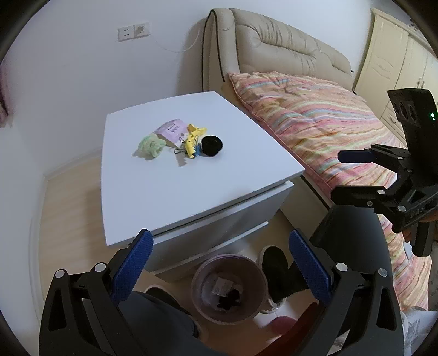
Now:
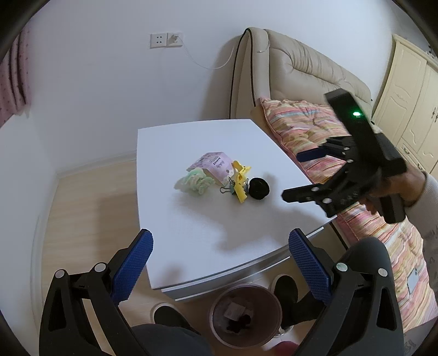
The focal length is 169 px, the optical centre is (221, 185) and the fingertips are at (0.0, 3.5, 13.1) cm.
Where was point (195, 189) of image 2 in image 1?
[149, 153]
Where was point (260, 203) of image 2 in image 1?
[213, 159]
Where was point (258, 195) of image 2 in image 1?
[211, 151]
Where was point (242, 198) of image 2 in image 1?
[191, 152]
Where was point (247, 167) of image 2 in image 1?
[202, 129]
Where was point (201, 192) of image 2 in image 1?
[154, 154]
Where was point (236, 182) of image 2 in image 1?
[186, 140]
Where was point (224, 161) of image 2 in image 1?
[179, 126]
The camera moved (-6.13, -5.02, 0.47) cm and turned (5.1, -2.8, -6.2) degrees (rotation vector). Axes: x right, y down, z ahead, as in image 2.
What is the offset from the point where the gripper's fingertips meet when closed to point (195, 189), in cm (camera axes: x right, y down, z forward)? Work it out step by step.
In image 1: (149, 153)
Lens distortion: too large to triangulate
Estimated depth ≈ 27.4 cm
Right of the camera = (x - centre x) · depth / focal length = (195 - 221) · 27.4 / 169 = -4.2 cm
Down from the camera = (y - centre y) · depth / focal length = (189 - 185) · 27.4 / 169 = 0.6 cm
From the fingertips = (right, down, depth) - fingertips = (-4.2, 0.6, 27.4) - (0.0, 3.5, 13.1) = (-4.2, -2.9, 14.3) cm
Would the fingertips close on that exact spot? no
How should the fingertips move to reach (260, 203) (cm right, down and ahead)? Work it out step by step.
In image 1: (213, 159)
Lens distortion: small
Corrected for the turn = (213, 159) rotated by (-5.1, 2.8, 6.2) degrees = (223, 174)
Parallax in x = 223 - 260 = -37 px
Pixels from centre = 223 - 221 = 2 px
Depth = (focal length · move right - pixels from centre · move ahead) / parallax = (169 · (-6.13) - 2 · 0.47) / (-37) = (-1035.97 - 0.94) / (-37) = -1036.91 / (-37) = 28.0 cm
Right of the camera ≈ 6.7 cm
Down from the camera ≈ 3.0 cm
From the fingertips = (right, down, depth) - fingertips = (6.7, 3.0, 28.0) - (0.0, 3.5, 13.1) = (6.7, -0.5, 14.9) cm
Would the fingertips close on that exact spot? no
